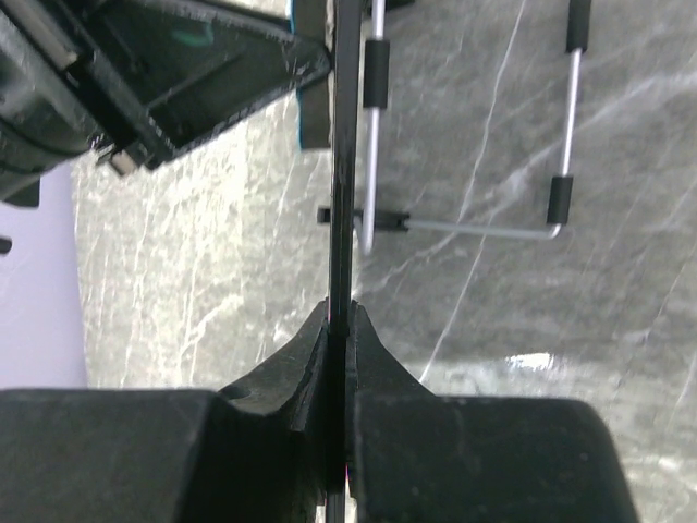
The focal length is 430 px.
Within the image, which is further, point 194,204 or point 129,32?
point 194,204

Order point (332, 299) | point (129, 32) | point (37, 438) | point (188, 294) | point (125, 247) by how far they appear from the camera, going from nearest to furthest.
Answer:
1. point (37, 438)
2. point (332, 299)
3. point (129, 32)
4. point (188, 294)
5. point (125, 247)

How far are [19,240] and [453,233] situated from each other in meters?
0.74

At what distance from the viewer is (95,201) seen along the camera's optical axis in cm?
64.7

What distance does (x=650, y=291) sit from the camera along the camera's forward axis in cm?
21.5

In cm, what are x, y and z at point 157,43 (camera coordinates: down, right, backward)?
(-8.8, -8.1, -17.2)

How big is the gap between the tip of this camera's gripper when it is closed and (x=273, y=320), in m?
0.27

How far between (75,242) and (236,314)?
0.49 m

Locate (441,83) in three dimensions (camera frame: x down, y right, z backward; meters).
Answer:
(-0.113, 0.054, -0.273)

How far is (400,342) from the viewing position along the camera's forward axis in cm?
31.7

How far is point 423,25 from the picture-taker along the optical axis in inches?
10.89

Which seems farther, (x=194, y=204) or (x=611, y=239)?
(x=194, y=204)

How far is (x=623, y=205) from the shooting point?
218 millimetres

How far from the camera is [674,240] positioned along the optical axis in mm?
206

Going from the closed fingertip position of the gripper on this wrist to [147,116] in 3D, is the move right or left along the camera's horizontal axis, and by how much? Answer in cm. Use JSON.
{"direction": "left", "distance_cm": 8.3}

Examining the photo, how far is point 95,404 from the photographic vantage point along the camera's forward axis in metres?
0.03

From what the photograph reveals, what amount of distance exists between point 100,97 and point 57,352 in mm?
758

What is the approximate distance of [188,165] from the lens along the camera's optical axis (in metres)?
0.47

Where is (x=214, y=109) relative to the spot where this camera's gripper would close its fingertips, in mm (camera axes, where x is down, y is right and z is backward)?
(-84, -58, -38)

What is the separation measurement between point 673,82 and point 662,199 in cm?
5.5

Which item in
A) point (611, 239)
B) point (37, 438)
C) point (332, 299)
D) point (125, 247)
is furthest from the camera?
point (125, 247)

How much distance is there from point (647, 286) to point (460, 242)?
0.10m

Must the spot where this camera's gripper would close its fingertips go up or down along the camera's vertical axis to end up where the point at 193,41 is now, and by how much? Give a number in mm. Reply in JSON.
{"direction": "up", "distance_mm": 108}

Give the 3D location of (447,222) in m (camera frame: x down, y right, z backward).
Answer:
(-0.024, 0.059, -0.282)

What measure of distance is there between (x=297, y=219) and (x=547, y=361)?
0.22 meters

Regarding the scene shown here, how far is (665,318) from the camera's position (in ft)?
0.69
